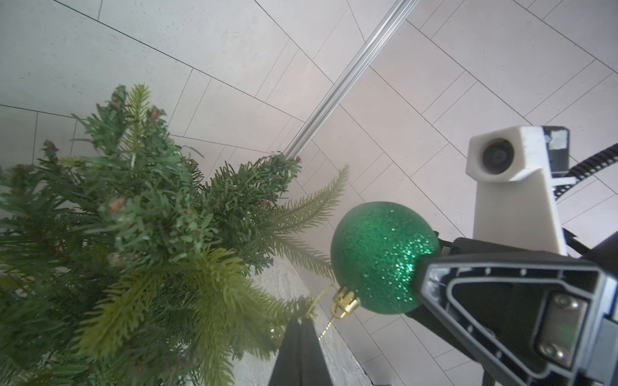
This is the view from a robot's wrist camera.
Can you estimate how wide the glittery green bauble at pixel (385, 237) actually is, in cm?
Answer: I'd say 4.4 centimetres.
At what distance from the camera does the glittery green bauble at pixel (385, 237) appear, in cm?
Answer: Looks like 10.9 centimetres.
